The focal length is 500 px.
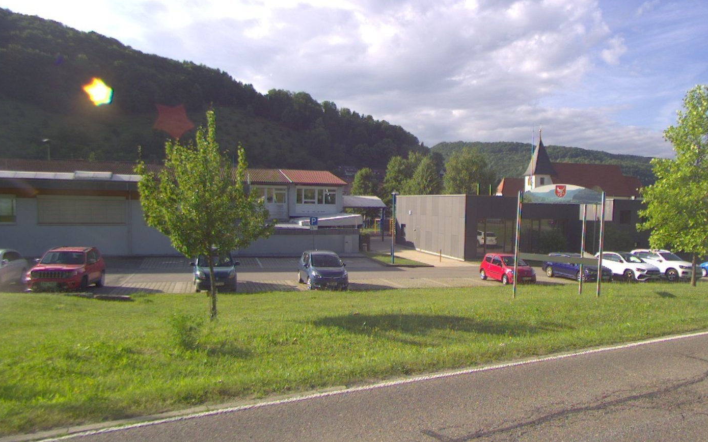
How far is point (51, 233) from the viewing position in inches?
1301

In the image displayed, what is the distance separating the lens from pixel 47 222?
108 ft

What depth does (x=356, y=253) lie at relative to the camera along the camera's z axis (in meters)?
37.6

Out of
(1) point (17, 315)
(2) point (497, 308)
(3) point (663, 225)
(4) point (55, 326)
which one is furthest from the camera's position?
(3) point (663, 225)

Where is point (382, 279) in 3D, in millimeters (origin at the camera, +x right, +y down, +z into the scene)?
(1450, 2804, 24870)

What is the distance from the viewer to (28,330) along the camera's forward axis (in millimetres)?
9591

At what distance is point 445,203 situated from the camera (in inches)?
1619

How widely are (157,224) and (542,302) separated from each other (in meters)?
9.23

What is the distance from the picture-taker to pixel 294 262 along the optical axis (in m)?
32.5

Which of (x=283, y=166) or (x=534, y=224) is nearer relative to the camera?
(x=534, y=224)

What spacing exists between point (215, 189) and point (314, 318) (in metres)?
4.17

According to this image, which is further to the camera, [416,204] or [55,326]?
[416,204]

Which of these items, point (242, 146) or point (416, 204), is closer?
point (242, 146)

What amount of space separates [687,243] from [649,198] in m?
2.55

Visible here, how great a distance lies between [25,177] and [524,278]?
29561 millimetres

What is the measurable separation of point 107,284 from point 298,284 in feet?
26.2

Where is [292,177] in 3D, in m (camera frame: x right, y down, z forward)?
(-6.47, -4.42, 54.33)

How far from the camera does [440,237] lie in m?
41.9

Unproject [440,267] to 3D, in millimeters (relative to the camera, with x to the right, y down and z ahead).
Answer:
(5572, 2821, 31584)

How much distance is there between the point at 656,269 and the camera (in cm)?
2724

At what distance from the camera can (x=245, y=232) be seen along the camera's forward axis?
11.8 m

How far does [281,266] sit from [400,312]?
19.9 meters

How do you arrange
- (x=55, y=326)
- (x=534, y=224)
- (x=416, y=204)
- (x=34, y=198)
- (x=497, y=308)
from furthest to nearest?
(x=416, y=204) > (x=534, y=224) > (x=34, y=198) > (x=497, y=308) > (x=55, y=326)
